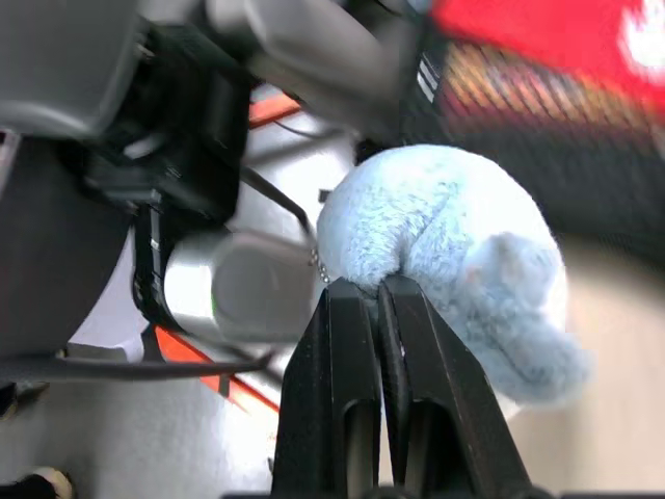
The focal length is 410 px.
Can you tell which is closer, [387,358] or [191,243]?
[387,358]

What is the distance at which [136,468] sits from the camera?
92.0cm

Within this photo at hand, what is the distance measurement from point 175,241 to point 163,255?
0.038ft

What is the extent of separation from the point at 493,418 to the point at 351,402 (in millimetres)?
22

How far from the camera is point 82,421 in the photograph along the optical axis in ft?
3.151

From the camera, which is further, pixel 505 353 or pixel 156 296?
pixel 156 296

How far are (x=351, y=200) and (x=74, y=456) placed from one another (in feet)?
3.819

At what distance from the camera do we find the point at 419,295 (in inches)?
3.30

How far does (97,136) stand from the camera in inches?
6.49

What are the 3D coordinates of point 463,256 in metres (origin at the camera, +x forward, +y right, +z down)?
(0.096, 0.032, 0.002)

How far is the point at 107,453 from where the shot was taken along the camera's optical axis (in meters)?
0.940

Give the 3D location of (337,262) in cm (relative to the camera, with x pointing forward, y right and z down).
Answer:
(10.1, 0.2, 0.3)

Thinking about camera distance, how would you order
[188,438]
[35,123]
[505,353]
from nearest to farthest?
[505,353] → [35,123] → [188,438]

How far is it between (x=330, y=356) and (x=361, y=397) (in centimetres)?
1.0

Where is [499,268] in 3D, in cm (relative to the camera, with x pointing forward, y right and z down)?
(9.3, 3.9, 0.5)

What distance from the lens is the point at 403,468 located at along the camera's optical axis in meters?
0.069

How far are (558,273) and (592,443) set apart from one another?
11.1 centimetres

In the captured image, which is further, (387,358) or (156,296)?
(156,296)

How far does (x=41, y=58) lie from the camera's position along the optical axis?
13.4 cm

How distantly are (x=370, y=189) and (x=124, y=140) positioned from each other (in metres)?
0.140

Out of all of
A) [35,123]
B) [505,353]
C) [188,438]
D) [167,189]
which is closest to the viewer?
[505,353]

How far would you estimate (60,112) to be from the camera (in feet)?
0.478

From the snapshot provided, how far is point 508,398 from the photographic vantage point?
0.089 meters
